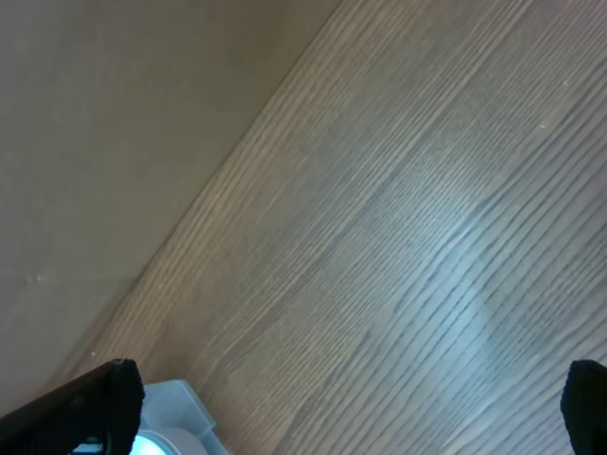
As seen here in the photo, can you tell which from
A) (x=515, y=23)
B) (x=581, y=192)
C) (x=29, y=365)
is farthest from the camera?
(x=29, y=365)

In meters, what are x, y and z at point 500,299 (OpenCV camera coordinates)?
(0.176, 0.064, 0.381)

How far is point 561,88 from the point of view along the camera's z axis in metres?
0.371

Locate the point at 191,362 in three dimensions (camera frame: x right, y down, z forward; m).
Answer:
(-0.128, 0.157, 0.531)

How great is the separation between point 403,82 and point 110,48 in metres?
0.262

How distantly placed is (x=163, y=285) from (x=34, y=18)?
0.331m

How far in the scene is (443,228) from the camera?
0.409 m

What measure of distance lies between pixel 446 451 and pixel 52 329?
0.442 m

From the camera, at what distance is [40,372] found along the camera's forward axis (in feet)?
1.867

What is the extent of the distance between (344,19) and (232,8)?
0.137 meters

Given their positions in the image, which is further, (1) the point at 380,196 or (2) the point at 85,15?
(1) the point at 380,196

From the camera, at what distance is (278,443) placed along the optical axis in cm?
47.1

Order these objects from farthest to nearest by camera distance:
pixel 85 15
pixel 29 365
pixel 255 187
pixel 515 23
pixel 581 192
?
pixel 29 365
pixel 255 187
pixel 515 23
pixel 581 192
pixel 85 15

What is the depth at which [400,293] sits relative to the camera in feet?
1.389

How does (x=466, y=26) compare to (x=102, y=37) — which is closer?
(x=102, y=37)

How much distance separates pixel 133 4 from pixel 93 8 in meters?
0.028

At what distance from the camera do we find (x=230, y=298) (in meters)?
0.513

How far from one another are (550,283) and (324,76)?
12.09 inches

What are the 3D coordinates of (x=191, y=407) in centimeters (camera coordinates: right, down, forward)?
(-12.5, 20.3, 51.6)

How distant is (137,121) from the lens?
1.342ft

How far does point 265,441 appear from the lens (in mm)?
478

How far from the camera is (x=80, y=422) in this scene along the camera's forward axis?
0.261 ft

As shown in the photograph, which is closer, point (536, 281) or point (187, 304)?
point (536, 281)
